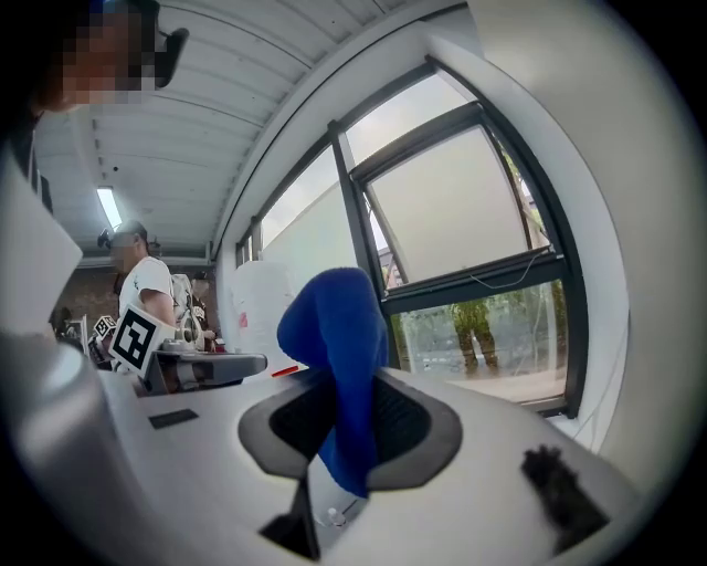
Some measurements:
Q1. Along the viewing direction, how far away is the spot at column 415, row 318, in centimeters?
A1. I'd say 94.0 cm.

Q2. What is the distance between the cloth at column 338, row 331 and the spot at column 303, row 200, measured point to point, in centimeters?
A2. About 165.1 cm, straight-line.

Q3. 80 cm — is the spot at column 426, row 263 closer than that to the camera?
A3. no

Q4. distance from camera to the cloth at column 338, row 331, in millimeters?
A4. The camera is 95 mm from the cloth at column 338, row 331.

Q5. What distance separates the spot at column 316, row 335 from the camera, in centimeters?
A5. Roughly 10.4 cm.

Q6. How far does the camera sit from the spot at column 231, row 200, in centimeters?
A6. 175.9 cm or so.

